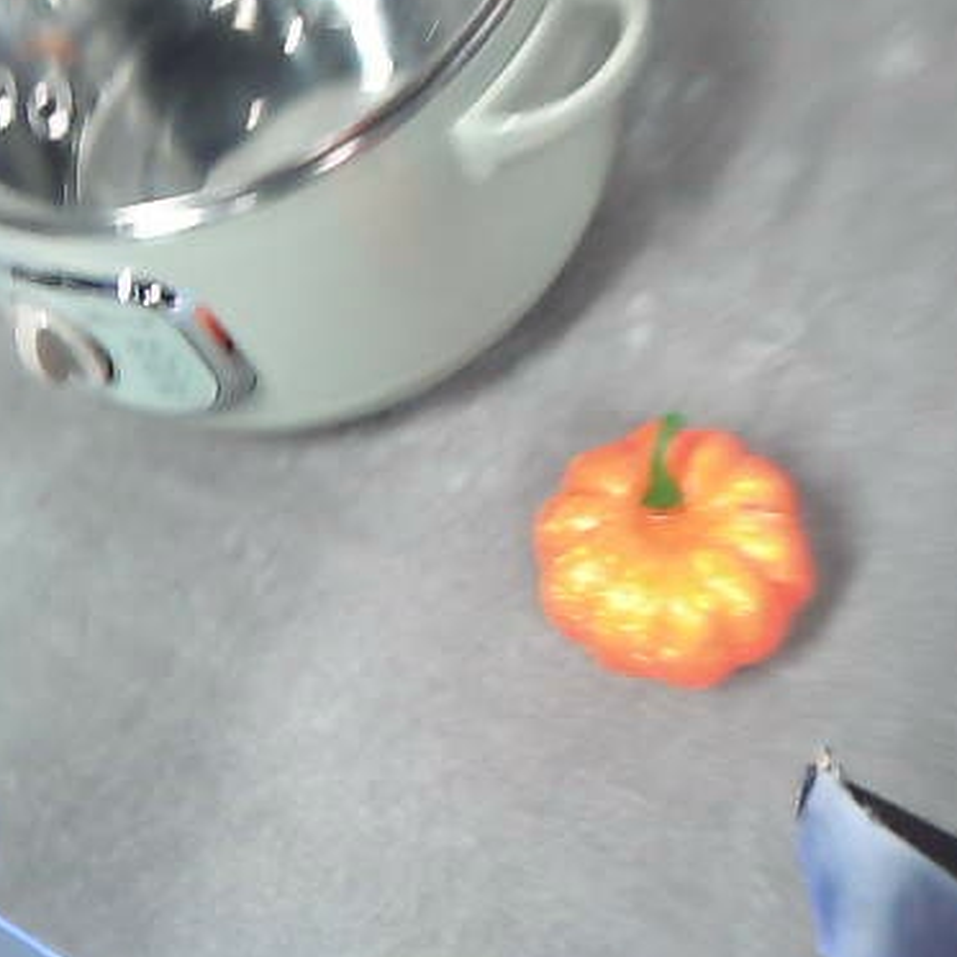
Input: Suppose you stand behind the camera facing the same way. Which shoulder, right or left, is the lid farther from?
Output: Right
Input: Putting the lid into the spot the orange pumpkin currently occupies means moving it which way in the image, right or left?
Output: Right
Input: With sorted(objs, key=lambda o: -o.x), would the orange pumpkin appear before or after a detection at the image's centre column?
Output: Before
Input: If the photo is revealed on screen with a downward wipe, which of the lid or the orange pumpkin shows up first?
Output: The lid
